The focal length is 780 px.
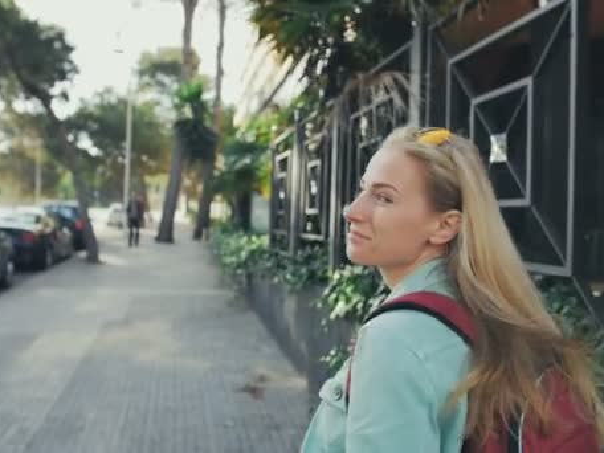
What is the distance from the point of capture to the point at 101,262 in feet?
65.8

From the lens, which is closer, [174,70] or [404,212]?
[404,212]

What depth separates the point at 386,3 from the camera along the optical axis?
5602mm

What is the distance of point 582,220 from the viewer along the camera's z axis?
3410mm

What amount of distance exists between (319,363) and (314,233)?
2.51 meters

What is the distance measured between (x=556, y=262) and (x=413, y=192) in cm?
237

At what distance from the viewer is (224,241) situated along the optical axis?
15.8 metres

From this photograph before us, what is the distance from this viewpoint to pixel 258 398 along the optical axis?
21.0ft

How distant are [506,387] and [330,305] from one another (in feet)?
15.7

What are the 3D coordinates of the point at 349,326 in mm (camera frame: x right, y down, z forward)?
(332, 707, 5511)

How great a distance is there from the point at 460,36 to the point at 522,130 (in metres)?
1.44

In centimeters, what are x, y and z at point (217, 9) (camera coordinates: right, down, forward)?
(-289, -743, 2667)

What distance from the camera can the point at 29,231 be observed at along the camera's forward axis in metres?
17.8

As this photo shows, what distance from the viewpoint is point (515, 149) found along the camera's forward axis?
414cm

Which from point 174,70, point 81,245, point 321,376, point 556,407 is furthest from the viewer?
point 174,70

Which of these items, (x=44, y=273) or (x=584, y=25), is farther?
(x=44, y=273)

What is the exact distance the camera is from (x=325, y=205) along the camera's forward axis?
302 inches

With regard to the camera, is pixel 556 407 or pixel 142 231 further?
pixel 142 231

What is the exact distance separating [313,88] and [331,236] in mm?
1346

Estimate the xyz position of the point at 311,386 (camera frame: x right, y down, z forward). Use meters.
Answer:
(0.08, 1.30, 6.36)

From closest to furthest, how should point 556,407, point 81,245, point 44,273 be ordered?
point 556,407 < point 44,273 < point 81,245

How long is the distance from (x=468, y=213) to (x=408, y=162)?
0.14 m

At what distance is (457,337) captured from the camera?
1264 mm
